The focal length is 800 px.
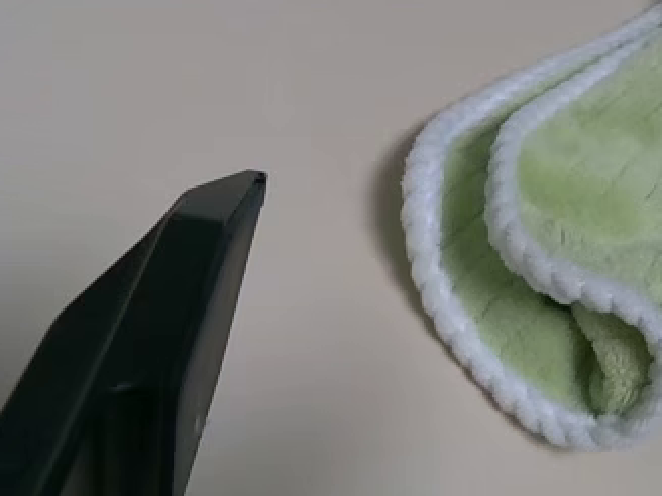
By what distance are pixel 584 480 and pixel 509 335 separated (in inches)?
1.87

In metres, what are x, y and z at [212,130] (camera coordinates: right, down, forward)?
(-0.034, -0.035, 0.242)

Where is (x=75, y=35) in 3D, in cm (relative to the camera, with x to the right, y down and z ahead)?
(-7.4, -6.2, 24.1)

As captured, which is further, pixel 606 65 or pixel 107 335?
pixel 606 65

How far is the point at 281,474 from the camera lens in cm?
20.3

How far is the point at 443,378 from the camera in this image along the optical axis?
0.230 metres

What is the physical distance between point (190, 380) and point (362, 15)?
22.1 cm

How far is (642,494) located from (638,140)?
126 mm

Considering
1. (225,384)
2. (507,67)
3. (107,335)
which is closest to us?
(107,335)

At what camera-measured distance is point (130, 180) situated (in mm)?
226

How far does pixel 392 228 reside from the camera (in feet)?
0.812

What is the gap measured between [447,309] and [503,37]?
13.0 centimetres

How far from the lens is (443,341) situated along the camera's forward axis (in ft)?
0.771

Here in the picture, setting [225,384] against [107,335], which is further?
[225,384]

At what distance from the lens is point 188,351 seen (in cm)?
8.5

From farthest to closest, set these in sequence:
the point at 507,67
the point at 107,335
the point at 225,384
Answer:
the point at 507,67 > the point at 225,384 > the point at 107,335

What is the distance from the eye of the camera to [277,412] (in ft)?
0.690

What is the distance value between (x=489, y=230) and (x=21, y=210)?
0.401ft

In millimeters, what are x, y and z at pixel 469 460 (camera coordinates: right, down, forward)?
(38, 59, 221)

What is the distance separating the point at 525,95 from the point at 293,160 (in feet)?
0.304

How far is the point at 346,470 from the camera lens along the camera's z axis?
209 millimetres

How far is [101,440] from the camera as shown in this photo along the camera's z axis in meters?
0.080

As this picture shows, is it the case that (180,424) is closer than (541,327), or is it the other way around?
(180,424)
